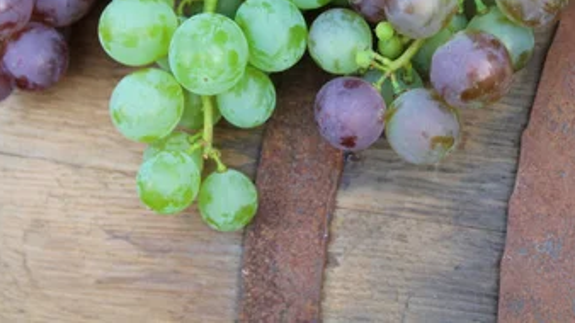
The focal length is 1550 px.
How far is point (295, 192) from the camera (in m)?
0.32
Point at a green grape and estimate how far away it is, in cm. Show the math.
Location: (208, 53)
Endpoints: (196, 92), (220, 14)
Size in pixels = √((220 - 196)² + (92 - 14)²) = 82 px
Physical size ≈ 1.6 cm
Distance from the camera = focal length · physical size / size in pixels = 1550 · 1.6 / 82 = 30.2 cm
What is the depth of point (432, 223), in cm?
32.0
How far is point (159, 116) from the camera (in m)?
0.30
